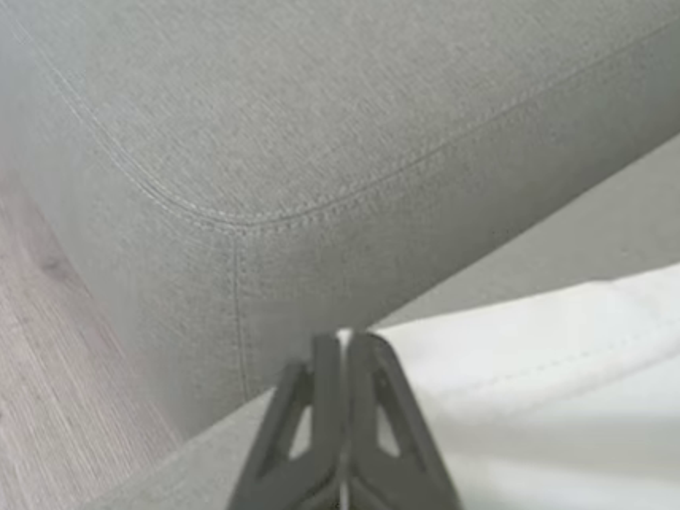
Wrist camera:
Can you tell how far pixel [59, 383] is from the camera? Answer in mm. Return JSON. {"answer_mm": 748}
Could you work out the distance between pixel [382, 80] and pixel [102, 23]? Answer in mm. Return JSON. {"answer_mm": 204}
Let me know the depth of pixel [382, 80]. Answer in mm. Return JSON. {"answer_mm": 436}
